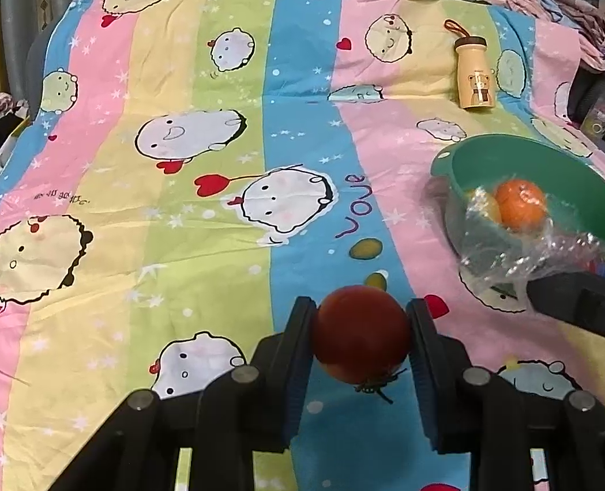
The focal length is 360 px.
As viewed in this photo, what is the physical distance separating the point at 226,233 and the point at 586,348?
0.351 m

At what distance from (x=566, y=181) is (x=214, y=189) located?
0.411m

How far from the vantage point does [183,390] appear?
0.742 feet

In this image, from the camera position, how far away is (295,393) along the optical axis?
8.6cm

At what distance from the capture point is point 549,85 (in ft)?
1.985

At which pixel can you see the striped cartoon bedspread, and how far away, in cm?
(180, 246), 32.4 cm

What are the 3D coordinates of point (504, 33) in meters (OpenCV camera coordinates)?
(0.412, -0.451, 0.560)

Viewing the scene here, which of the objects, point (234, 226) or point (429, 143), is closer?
point (234, 226)

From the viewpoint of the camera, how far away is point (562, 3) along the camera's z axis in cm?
53.6

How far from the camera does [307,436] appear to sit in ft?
0.673

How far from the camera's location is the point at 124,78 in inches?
19.98

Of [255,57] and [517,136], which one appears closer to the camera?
[517,136]

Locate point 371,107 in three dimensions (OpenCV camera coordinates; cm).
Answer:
(11.0, -22.8, 54.4)

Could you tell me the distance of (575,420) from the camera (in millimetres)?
52

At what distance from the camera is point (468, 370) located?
0.077 meters

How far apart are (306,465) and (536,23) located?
0.885 metres

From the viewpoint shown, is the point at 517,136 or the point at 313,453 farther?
the point at 517,136

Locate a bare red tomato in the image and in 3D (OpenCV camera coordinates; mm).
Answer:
(361,330), at (17, 26, 104)

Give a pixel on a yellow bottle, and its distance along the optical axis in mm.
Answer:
(472, 82), 525 mm
